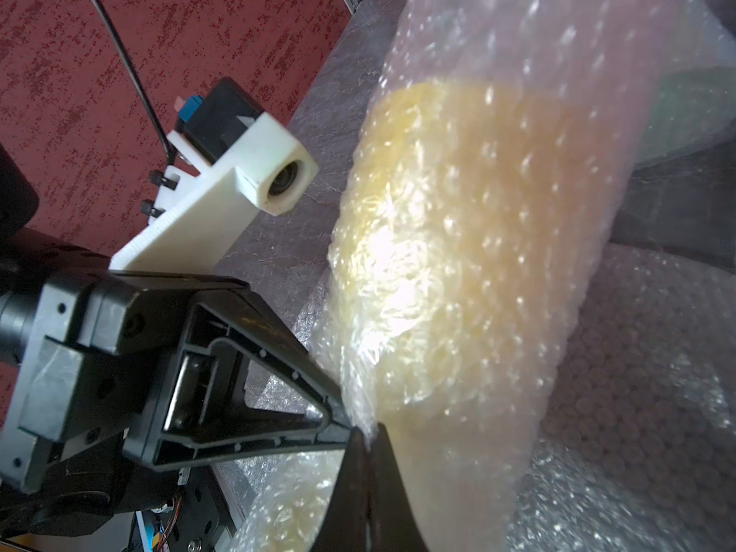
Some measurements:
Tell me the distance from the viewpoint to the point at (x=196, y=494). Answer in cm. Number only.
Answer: 32.8
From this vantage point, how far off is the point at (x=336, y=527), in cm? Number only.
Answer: 6.2
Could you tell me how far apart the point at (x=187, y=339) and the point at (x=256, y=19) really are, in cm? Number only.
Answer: 63.3
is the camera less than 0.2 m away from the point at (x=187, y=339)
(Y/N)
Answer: Y
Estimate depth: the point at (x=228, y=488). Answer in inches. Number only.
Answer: 12.5
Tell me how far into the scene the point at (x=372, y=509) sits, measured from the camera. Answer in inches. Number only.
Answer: 2.8
